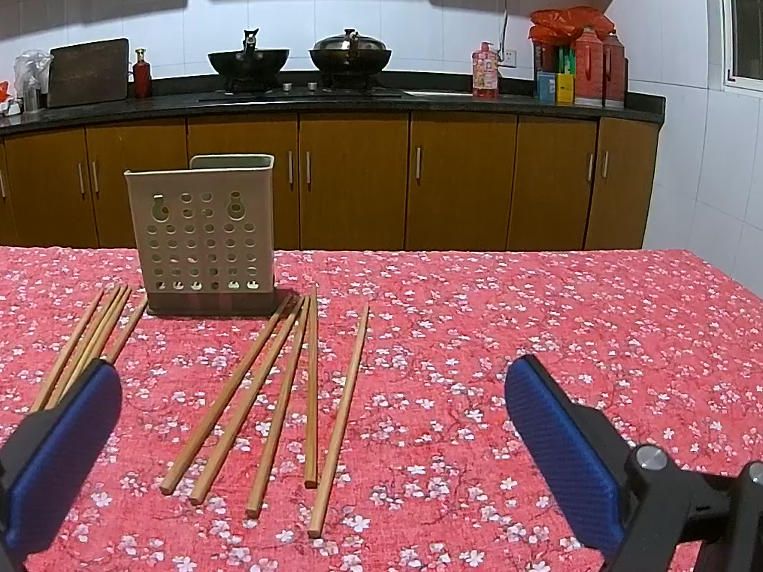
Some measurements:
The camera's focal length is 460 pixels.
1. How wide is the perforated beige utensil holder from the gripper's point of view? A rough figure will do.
The perforated beige utensil holder: about 127 mm.
